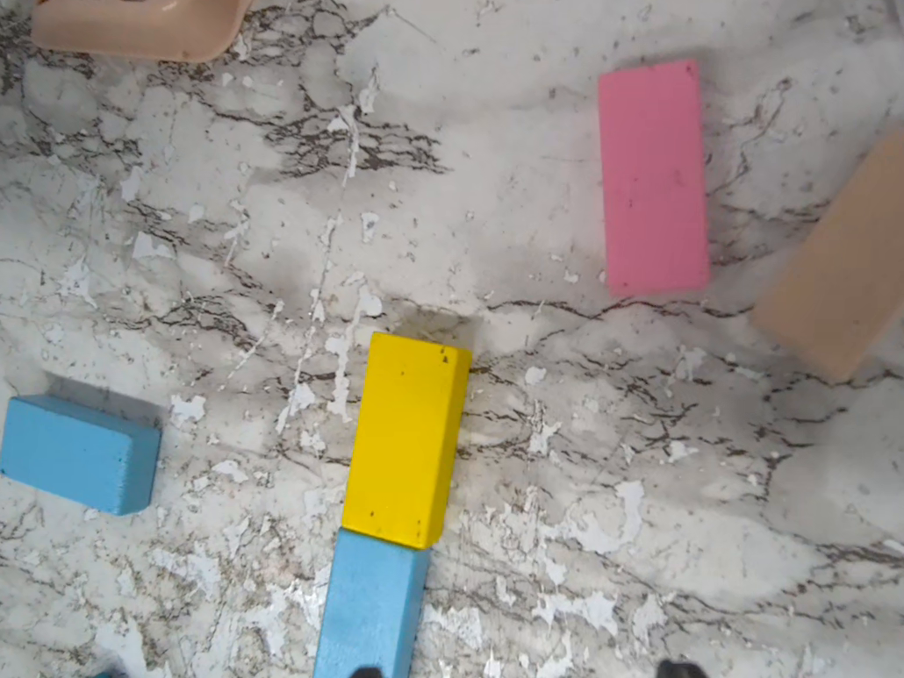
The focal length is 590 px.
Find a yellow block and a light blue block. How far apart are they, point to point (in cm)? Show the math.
Yellow block: pixel (414, 374), depth ≈ 18.6 cm
Light blue block: pixel (75, 451), depth ≈ 21.5 cm
Gap in the image plane ≈ 13.1 cm
Depth gap = 21.5 - 18.6 = 2.9 cm
Distance = sqrt(gap in the image plane^2 + depth gap^2) = sqrt(13.1^2 + 2.9^2) = 13.4 cm
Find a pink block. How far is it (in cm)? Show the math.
Position in the image: (649, 100)
Edges: (603, 180), (703, 175)
Apparent size = sqrt((703 - 603)^2 + (180 - 175)^2) = 100 px
Real size ≈ 2.8 cm
Distance = focal length * real size / apparent size = 590 * 2.8 / 100 = 16.5 cm
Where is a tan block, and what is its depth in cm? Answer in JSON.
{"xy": [900, 213], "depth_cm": 15.8}
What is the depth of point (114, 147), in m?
0.229
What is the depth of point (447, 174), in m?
0.200
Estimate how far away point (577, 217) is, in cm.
19.0
